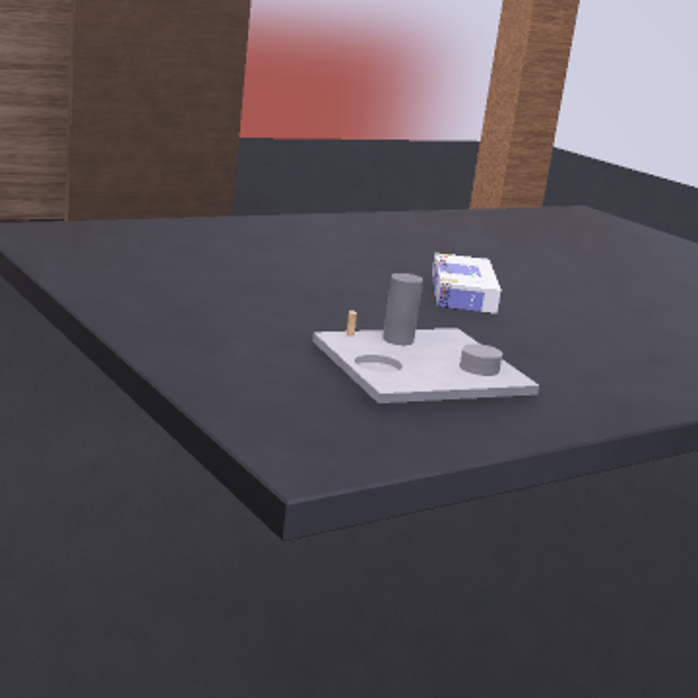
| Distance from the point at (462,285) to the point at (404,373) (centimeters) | 24 centimetres |
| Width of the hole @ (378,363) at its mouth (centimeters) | 4 centimetres |
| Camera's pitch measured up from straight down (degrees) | 71° |
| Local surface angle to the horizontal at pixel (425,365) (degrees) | 0° |
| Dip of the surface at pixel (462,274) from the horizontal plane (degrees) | 1° |
